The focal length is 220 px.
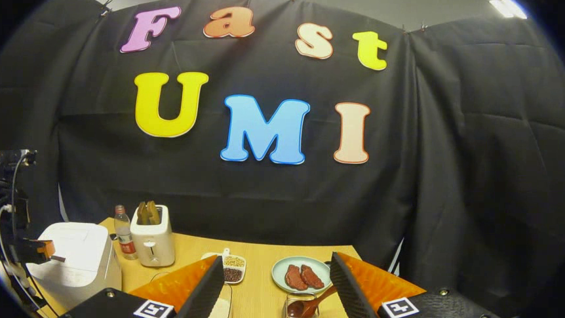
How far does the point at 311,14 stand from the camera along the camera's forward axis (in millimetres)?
869

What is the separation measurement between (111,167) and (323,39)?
48.24 inches

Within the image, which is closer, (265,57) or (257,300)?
(257,300)

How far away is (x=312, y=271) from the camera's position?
593mm

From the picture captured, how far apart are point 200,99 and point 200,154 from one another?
255 millimetres

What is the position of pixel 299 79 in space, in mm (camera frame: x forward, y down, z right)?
(866, -394, 75)

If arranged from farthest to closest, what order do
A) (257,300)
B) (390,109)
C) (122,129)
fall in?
(390,109)
(122,129)
(257,300)

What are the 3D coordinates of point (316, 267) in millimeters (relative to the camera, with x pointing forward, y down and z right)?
(626, 415, 118)

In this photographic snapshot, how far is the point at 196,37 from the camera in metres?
0.76

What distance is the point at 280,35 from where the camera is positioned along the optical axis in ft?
2.75

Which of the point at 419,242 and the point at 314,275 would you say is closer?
the point at 314,275

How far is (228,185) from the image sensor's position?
0.84 meters

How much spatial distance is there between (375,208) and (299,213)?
0.38m

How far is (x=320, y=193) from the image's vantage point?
2.953 ft

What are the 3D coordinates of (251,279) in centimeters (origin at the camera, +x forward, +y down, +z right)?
(54.4, 41.7, -9.3)

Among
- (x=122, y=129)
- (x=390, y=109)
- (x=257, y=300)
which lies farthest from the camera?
(x=390, y=109)

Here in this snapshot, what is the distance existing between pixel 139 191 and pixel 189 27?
2.962ft

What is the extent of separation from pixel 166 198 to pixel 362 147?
90.2 centimetres

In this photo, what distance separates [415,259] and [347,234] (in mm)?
394

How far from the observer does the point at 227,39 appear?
790 millimetres

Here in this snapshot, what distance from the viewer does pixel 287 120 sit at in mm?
864

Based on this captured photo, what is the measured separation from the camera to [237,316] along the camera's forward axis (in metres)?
0.38

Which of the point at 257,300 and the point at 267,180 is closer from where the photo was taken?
the point at 257,300
